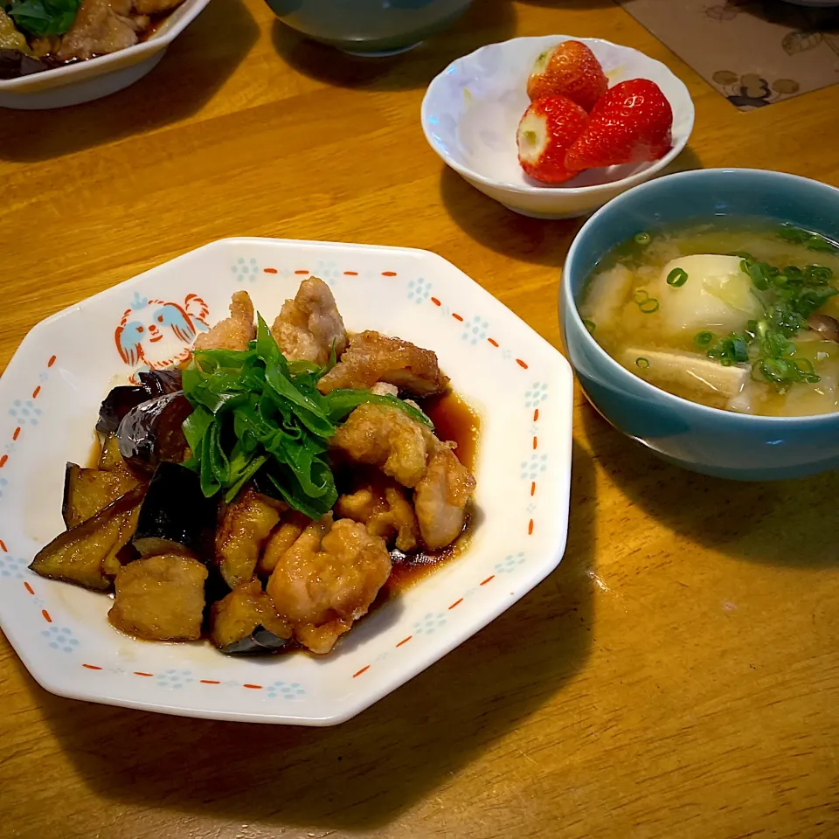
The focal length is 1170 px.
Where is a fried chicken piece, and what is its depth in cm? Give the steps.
Pixel: (328, 579)
Endpoints: (294, 635), (363, 525)
Size in the image = √((363 − 294)² + (635 − 525)²) = 130 px
Physical size ≈ 4.4 cm
Distance from the camera = focal length × physical size / size in the image = 1170 × 4.4 / 130 = 39.6 cm
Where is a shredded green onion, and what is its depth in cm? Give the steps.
Pixel: (268, 422)
Endpoints: (184, 391), (429, 424)
Size in the image = √((429 − 184)² + (424 − 391)²) = 247 px
Physical size ≈ 9.1 cm
Distance from the camera = focal length × physical size / size in the image = 1170 × 9.1 / 247 = 43.1 cm
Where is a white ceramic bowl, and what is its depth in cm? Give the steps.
Pixel: (500, 106)
Endpoints: (421, 116), (691, 129)
Size in the image = √((691 − 421)² + (129 − 116)²) = 270 px
Physical size ≈ 13.3 cm
Distance from the camera = focal length × physical size / size in the image = 1170 × 13.3 / 270 = 57.6 cm
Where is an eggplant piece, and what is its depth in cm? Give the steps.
Pixel: (92, 545)
Endpoints: (51, 578), (145, 490)
Size in the image = √((145 − 51)² + (578 − 490)²) = 129 px
Physical size ≈ 4.6 cm
Distance from the camera = focal length × physical size / size in the image = 1170 × 4.6 / 129 = 41.7 cm
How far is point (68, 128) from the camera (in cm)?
62.6
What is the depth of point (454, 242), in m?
0.553
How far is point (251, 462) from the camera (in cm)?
42.4
